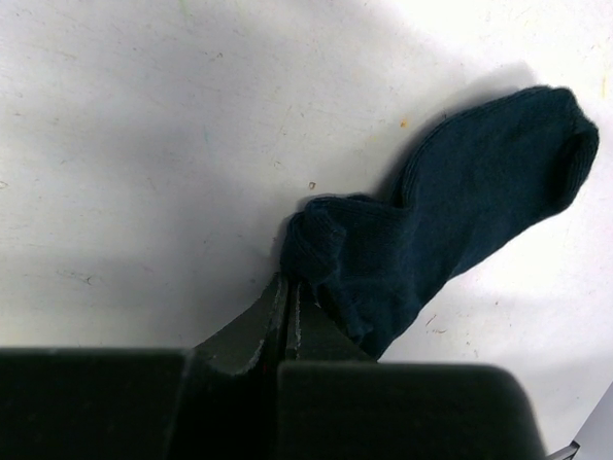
Input: is the camera less than 20 centimeters away from the surface at column 520, row 317
(a) No
(b) Yes
Output: a
Input: What depth would a depth sensor at the camera report for the surface at column 30, row 304?
(a) 6.3 centimeters
(b) 11.0 centimeters
(c) 3.6 centimeters
Output: b
Input: Along the viewing direction, how far away is the surface at column 543, row 282?
(a) 45.7 centimeters
(b) 74.4 centimeters
(c) 28.1 centimeters
(d) 121.2 centimeters
Output: c
Input: Between the surface at column 520, row 317 and the surface at column 543, row 282, what's the distance?
(a) 1.4 centimeters
(b) 2.9 centimeters
Output: b
Input: Which is further into the scene, the surface at column 524, row 301 or the surface at column 360, row 236?
(a) the surface at column 524, row 301
(b) the surface at column 360, row 236
Output: a
Input: If I drew a straight line from the surface at column 536, row 23 to the surface at column 524, row 301, how long would it be?
(a) 29.9 centimeters
(b) 48.4 centimeters
(c) 18.4 centimeters
Output: c
